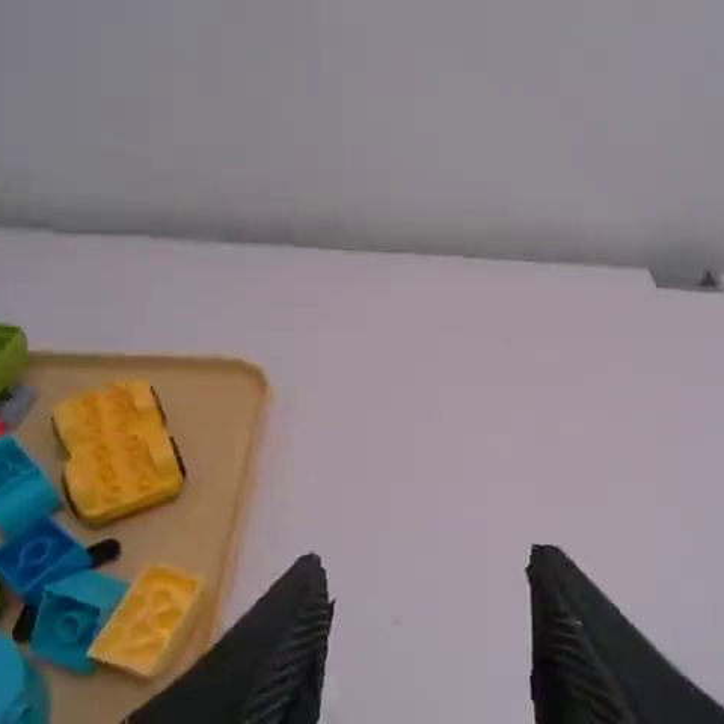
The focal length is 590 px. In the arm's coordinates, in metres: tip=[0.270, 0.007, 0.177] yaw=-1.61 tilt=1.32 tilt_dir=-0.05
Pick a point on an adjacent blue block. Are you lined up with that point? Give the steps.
Adjacent blue block: pixel (8, 480)
Spot straight below the gripper: below the image
Gap right in the image ≈ -0.226 m
Gap up in the image ≈ 0.156 m
Image right, in the arm's axes = (cos(yaw), sin(yaw)) = (cos(-1.61), sin(-1.61)) = (-0.039, -0.999)
Image up, in the arm's axes = (-sin(yaw), cos(yaw)) = (0.999, -0.039)
Move = gap right × image right + gap up × image up = -0.226 × (-0.039, -0.999) + 0.156 × (0.999, -0.039) = (0.165, 0.220) m
Target = tip + move = (0.270, 0.007) + (0.165, 0.220) = (0.435, 0.227) m
Length of the move = √(0.165² + 0.220²) = 0.275 m
Lined up (within 0.02 m)? 0.275 ≥ 0.02, so no
